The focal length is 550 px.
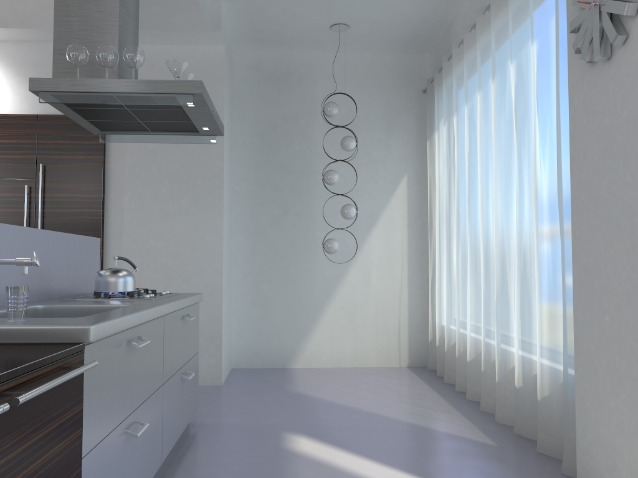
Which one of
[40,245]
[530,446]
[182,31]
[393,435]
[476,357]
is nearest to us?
[40,245]

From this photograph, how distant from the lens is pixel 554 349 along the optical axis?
3153 mm

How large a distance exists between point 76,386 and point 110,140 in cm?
257

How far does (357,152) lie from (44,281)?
3.86 meters

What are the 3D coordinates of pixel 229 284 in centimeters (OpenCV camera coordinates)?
(-92, 47, 571)

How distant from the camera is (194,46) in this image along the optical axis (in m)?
5.25

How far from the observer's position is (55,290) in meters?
3.18

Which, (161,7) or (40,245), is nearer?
(40,245)

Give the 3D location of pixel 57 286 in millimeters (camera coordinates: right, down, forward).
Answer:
(-1522, 278, 3217)

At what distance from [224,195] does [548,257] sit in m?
3.08

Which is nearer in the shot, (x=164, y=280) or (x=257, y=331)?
(x=164, y=280)

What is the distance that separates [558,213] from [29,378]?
2784 millimetres

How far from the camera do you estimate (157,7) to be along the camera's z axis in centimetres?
448

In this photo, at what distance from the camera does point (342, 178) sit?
6.13 m

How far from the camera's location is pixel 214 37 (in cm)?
507

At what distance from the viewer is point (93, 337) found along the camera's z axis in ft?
5.81

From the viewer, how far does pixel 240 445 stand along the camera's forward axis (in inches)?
133

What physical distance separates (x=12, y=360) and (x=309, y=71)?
5.27m

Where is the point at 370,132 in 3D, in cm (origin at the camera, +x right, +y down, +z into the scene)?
(57, -119, 617)

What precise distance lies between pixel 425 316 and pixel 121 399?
442 centimetres

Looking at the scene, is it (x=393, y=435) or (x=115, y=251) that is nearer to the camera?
(x=393, y=435)

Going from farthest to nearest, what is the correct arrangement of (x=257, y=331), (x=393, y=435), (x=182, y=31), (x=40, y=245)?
(x=257, y=331) → (x=182, y=31) → (x=393, y=435) → (x=40, y=245)

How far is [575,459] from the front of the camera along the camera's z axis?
9.36 feet
